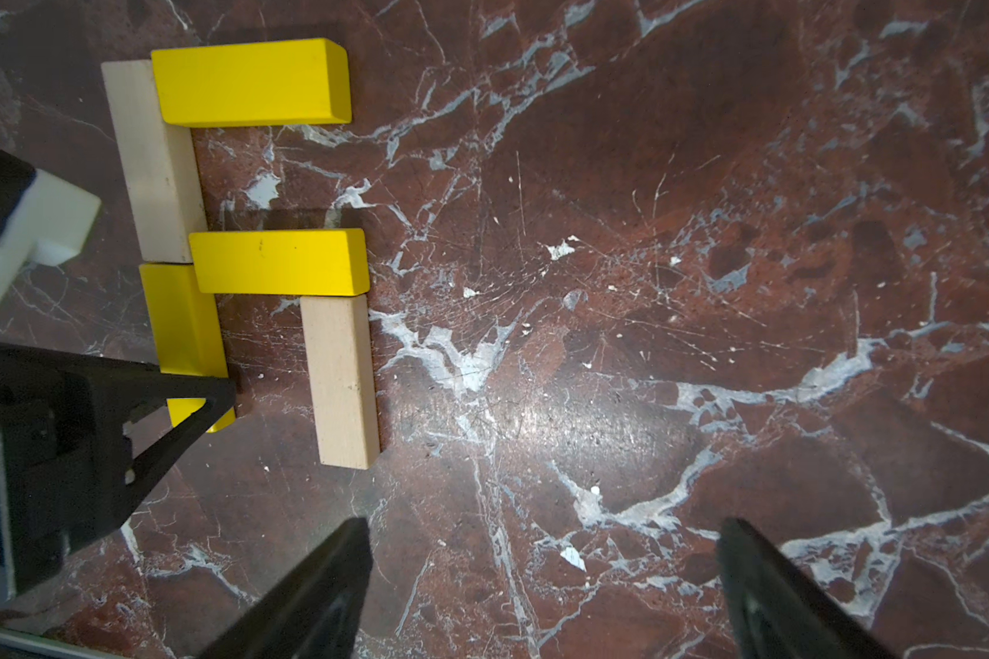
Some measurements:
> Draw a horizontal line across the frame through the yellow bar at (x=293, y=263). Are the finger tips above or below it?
below
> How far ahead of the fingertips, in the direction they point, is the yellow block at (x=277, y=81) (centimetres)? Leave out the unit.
13.6
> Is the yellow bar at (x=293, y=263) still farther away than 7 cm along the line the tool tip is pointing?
yep
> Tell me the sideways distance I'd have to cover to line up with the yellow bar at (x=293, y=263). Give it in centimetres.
left by 12.5
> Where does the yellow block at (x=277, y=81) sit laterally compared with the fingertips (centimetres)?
left by 12.0
